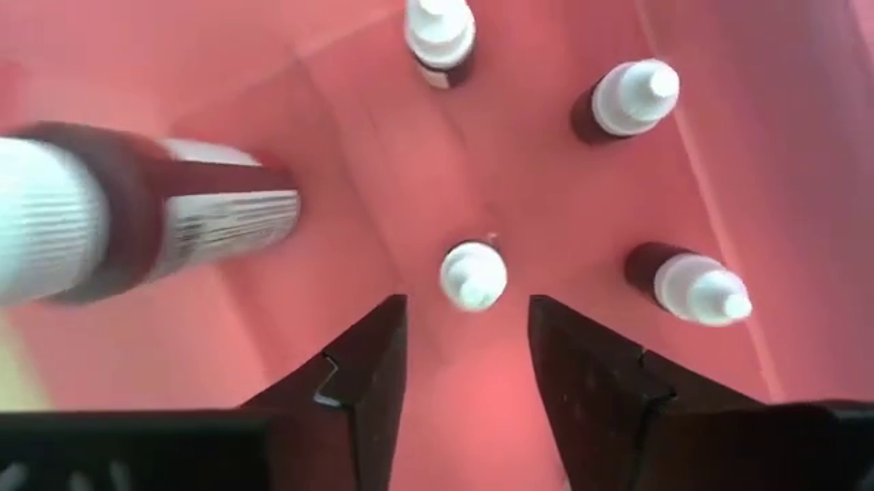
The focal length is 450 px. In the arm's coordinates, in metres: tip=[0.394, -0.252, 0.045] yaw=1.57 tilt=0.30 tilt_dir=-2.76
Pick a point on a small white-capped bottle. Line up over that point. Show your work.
Small white-capped bottle: pixel (473, 274)
Going straight down, the gripper lands at: (478, 314)
Offset right in the picture: about -0.001 m
Offset up in the picture: about 0.010 m
Picture right, in the arm's axes = (cos(yaw), sin(yaw)) = (cos(1.57), sin(1.57)) = (0.001, 1.000)
Picture up, in the arm's axes = (-sin(yaw), cos(yaw)) = (-1.000, 0.001)
Move = offset right * picture right + offset up * picture up = -0.001 * (0.001, 1.000) + 0.010 * (-1.000, 0.001) = (-0.010, -0.001) m
New position = tip + move = (0.394, -0.252) + (-0.010, -0.001) = (0.384, -0.253) m
Distance to move = sqrt((-0.010)^2 + (-0.001)^2) = 0.010 m
Lined up before moving (within 0.02 m)? 0.010 < 0.02, so yes
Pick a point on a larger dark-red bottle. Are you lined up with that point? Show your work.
Larger dark-red bottle: pixel (150, 224)
Going straight down, the gripper lands at: (478, 314)
Offset right in the picture: about -0.061 m
Offset up in the picture: about 0.024 m
Picture right, in the arm's axes = (cos(yaw), sin(yaw)) = (cos(1.57), sin(1.57)) = (0.001, 1.000)
Picture up, in the arm's axes = (-sin(yaw), cos(yaw)) = (-1.000, 0.001)
Move = offset right * picture right + offset up * picture up = -0.061 * (0.001, 1.000) + 0.024 * (-1.000, 0.001) = (-0.024, -0.061) m
New position = tip + move = (0.394, -0.252) + (-0.024, -0.061) = (0.370, -0.313) m
Distance to move = sqrt((-0.024)^2 + (-0.061)^2) = 0.066 m
Lined up (within 0.02 m)? 0.066 >= 0.02, so no
